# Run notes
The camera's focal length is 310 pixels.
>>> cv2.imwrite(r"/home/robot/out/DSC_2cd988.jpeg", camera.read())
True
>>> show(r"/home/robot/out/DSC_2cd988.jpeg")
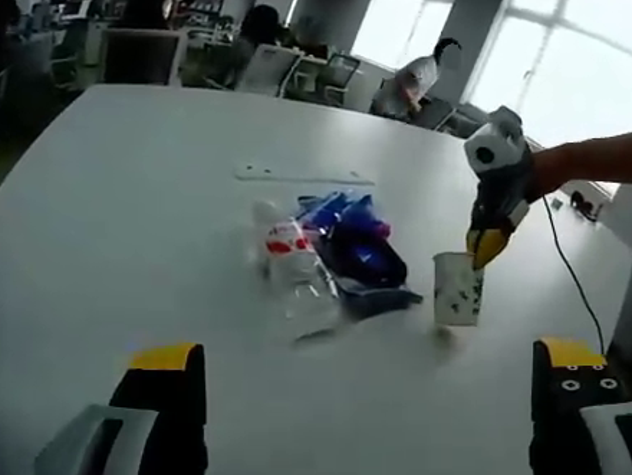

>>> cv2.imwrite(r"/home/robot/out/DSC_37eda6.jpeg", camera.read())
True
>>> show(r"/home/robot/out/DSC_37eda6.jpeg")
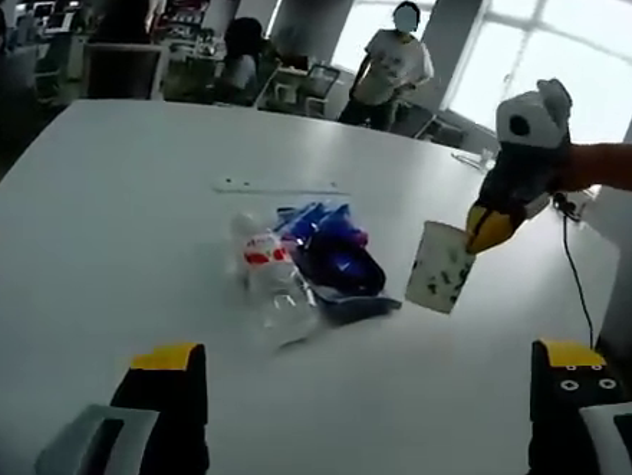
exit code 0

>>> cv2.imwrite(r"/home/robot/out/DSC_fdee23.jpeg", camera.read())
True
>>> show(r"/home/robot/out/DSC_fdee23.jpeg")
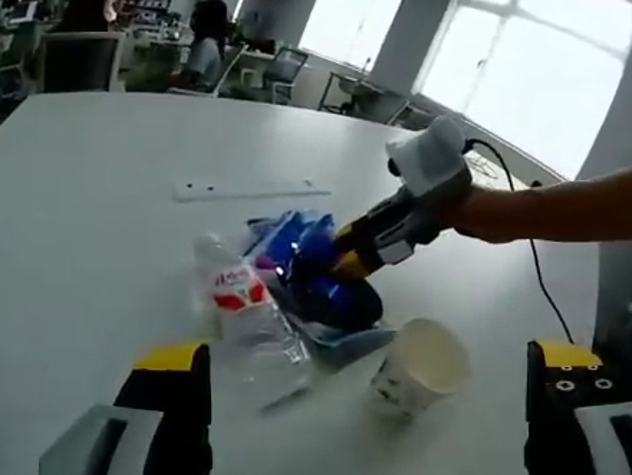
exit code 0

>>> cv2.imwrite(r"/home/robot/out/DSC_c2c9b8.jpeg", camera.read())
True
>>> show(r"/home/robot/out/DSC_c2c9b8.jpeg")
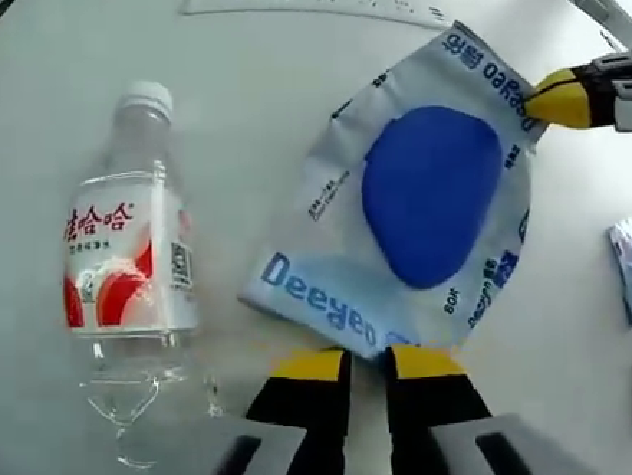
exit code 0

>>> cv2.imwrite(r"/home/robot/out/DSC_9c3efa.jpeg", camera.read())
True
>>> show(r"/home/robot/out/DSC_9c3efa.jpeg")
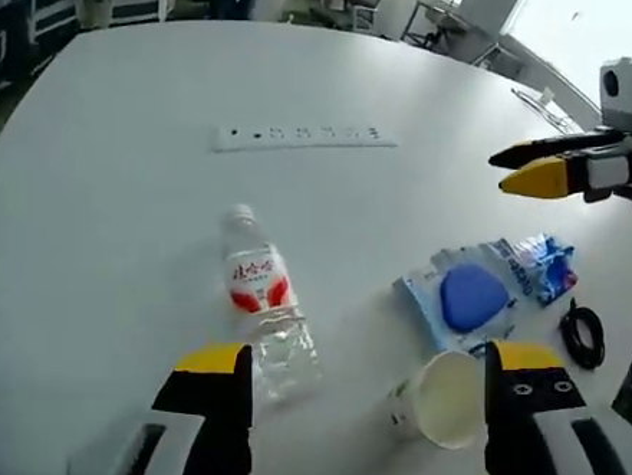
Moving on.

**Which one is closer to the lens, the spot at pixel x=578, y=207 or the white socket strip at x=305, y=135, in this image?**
The white socket strip at x=305, y=135.

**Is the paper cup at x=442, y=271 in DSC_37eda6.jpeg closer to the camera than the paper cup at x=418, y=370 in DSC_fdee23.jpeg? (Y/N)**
N.

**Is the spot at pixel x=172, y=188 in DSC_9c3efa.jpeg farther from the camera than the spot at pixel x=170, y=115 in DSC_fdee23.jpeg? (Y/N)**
N.

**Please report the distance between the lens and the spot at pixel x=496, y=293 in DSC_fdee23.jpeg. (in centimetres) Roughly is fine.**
45 centimeters.

